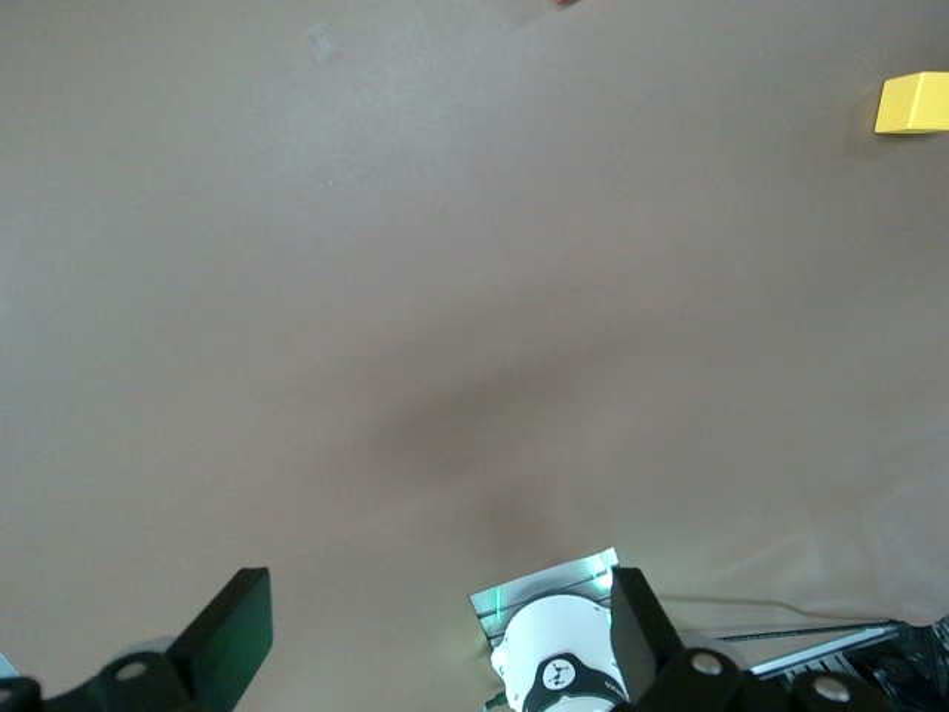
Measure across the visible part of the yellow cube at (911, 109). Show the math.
True size ≈ 5.2 cm
Edges: (911, 74), (911, 132)
Size in the image = 132 − 74 = 58 px
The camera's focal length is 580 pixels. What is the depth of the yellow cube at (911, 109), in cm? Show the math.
Distance = focal length × true size / size in the image = 580 × 5.2 / 58 = 52.0 cm
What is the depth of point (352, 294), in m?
0.609
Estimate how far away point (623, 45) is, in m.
0.547
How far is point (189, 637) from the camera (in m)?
0.117
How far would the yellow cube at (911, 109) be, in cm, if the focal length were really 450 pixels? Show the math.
Distance = focal length × true size / size in the image = 450 × 5.2 / 58 = 40.3 cm
